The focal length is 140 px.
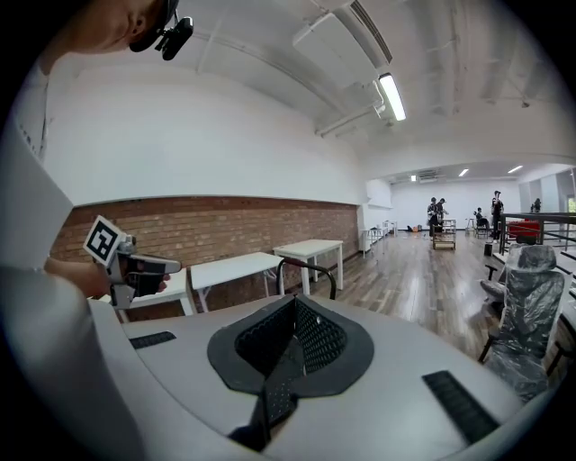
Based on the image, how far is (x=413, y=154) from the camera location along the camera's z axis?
7.574ft

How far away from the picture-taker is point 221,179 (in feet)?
4.038

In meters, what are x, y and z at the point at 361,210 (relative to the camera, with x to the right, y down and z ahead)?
(1.829, -0.532, 3.517)

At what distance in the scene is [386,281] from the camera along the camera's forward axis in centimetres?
191.5

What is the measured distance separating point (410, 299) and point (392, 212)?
5.321 meters

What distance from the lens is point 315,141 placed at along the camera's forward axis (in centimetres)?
224.1

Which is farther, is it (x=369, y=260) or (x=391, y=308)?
(x=369, y=260)

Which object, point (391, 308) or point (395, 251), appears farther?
point (395, 251)

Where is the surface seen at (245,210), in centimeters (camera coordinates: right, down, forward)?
(-58.5, -22.8, 154.2)

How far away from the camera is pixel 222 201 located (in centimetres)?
136.5

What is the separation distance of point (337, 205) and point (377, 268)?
157.4 centimetres

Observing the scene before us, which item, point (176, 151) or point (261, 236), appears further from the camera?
point (261, 236)

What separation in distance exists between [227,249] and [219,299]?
1.864 feet

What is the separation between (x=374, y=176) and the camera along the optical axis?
315.2 cm

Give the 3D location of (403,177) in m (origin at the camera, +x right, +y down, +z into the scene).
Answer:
(4.577, -2.180, 4.635)

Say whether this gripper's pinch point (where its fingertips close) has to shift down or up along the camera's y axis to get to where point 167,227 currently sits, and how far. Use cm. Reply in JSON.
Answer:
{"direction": "up", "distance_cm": 7.3}

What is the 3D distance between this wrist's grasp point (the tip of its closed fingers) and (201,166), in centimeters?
148.2

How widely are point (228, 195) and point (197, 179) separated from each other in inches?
13.31

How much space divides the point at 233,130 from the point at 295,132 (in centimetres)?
104.8

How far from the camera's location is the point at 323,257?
2.537 m

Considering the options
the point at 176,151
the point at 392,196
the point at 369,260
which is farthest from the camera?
the point at 392,196

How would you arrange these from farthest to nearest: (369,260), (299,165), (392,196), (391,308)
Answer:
(392,196) > (369,260) > (299,165) > (391,308)

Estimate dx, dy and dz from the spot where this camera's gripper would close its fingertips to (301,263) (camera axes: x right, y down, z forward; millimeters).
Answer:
(46, 161, 739)

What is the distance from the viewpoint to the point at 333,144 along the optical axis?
2650 millimetres

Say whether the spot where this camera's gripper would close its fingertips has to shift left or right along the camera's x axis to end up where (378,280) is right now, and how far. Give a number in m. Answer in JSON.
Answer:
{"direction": "right", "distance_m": 1.405}

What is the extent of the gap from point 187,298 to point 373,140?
454.9 centimetres

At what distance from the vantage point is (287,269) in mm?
1952
